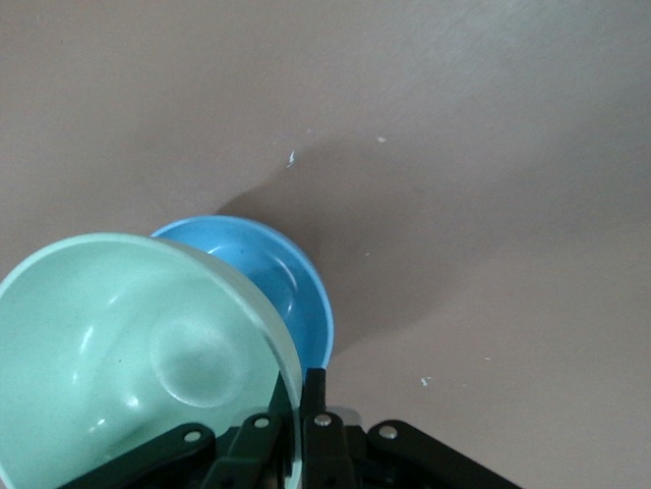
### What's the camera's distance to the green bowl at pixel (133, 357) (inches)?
About 7.9 in from the camera.

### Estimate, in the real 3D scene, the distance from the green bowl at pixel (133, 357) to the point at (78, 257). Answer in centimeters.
Around 6.7 cm, point to point.

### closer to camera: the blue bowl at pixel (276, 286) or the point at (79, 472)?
It's the point at (79, 472).

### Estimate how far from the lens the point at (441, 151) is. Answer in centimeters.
Looks like 24.5 cm.

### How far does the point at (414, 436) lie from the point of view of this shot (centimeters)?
It's 10.7 cm away.

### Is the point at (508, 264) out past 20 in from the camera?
No.

